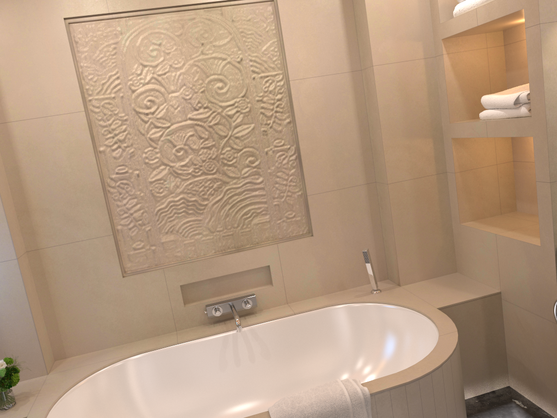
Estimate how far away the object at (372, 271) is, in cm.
270.4
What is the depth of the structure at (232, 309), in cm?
259.1
